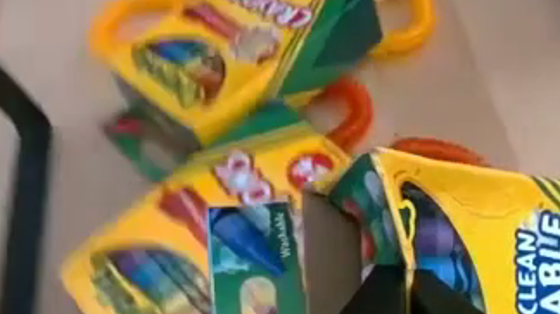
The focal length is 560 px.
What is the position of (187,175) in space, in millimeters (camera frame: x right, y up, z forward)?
(-33, -7, 206)

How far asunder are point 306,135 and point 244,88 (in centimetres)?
3.5

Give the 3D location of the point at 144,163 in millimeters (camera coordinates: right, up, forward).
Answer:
(-59, -3, 255)

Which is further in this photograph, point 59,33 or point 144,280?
point 59,33

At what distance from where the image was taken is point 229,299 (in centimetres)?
17.4

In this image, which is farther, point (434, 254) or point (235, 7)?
point (235, 7)

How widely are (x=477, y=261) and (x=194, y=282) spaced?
0.099m

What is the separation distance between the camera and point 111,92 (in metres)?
0.283

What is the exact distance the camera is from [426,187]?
4.54 inches

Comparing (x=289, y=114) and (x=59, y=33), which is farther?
(x=59, y=33)

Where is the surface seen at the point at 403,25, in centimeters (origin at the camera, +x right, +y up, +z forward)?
(6.2, 6.5, 27.6)

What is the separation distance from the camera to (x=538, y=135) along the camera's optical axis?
22.9 centimetres

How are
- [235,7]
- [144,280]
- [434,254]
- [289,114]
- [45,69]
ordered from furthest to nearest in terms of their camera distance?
[45,69] → [235,7] → [289,114] → [144,280] → [434,254]

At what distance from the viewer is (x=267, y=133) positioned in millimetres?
209

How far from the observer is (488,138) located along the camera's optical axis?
233 millimetres

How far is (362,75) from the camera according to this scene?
26.3 cm

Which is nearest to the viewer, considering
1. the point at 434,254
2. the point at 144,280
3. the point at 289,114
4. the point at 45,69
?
the point at 434,254

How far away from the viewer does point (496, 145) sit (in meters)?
0.230

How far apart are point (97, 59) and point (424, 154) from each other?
0.173 metres

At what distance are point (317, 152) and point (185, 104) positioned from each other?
0.197 ft

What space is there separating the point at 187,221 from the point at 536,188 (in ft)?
0.378

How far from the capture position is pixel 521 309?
10.7 cm

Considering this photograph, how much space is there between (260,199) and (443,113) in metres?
0.101
